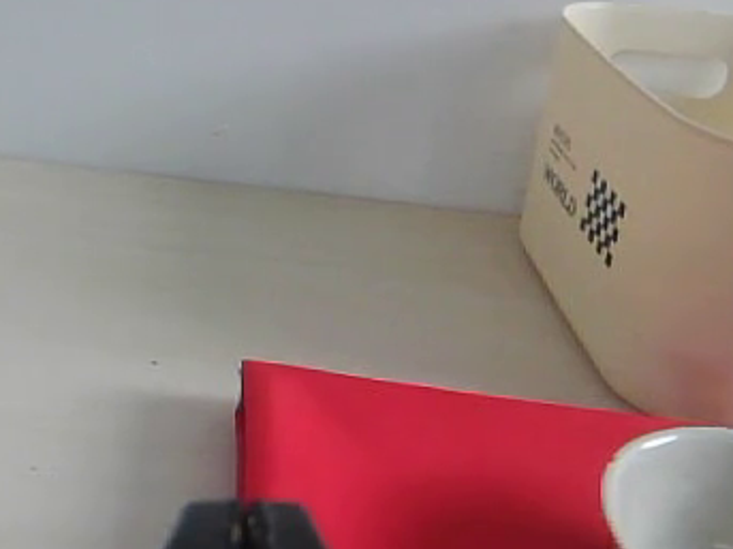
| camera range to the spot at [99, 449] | 0.40 meters |
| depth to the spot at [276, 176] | 0.63 meters |
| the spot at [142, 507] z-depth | 0.37 meters |
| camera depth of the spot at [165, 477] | 0.39 meters |
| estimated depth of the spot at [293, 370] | 0.42 meters |
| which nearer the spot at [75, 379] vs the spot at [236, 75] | the spot at [75, 379] |
